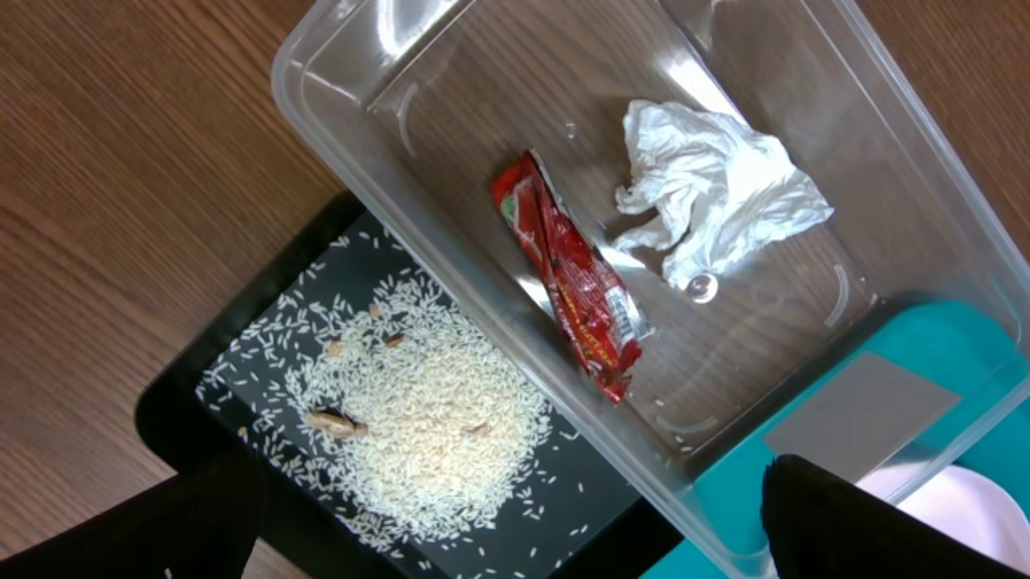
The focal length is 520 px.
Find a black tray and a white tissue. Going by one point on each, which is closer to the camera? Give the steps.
Black tray: pixel (631, 537), depth ≈ 33.3 cm
White tissue: pixel (725, 185), depth ≈ 24.6 cm
Comparison: 24.6 < 33.3
Answer: white tissue
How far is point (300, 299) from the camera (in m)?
0.301
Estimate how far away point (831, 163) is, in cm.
28.5
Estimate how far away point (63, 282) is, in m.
0.294
